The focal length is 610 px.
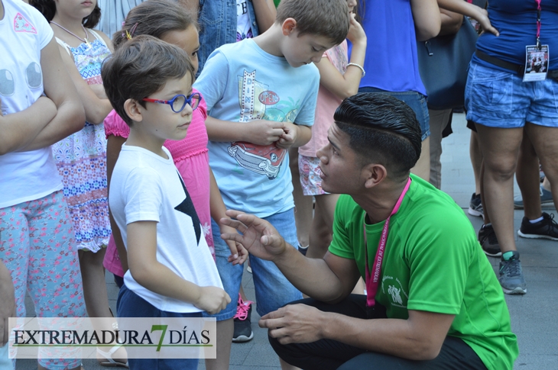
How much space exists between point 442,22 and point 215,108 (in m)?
1.72

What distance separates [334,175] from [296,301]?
0.58 meters

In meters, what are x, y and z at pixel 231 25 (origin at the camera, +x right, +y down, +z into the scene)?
(-0.25, -0.86, 3.27)

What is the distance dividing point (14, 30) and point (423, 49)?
239 centimetres

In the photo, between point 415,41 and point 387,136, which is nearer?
point 387,136

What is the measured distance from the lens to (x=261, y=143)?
8.11 ft

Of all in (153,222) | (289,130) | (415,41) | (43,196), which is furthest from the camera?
(415,41)

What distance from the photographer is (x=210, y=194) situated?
2328 millimetres

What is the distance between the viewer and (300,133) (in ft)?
8.57

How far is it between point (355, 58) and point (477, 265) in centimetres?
144

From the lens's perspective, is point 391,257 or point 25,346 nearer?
point 391,257

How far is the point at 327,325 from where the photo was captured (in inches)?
80.9

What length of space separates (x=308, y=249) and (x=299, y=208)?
2.00 ft

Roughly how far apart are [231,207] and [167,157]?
57 cm

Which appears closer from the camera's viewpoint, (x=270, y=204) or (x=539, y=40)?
(x=270, y=204)

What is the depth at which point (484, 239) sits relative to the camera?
415cm

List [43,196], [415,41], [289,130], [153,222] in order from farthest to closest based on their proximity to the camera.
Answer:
1. [415,41]
2. [289,130]
3. [43,196]
4. [153,222]

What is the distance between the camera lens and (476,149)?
4.89 meters

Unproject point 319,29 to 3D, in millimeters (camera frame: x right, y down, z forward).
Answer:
(156, -608, 2373)

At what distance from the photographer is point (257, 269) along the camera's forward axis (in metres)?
2.53

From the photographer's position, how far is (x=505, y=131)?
3512mm

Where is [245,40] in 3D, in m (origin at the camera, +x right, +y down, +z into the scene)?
(-0.14, -0.61, 2.57)

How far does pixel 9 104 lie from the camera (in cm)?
202
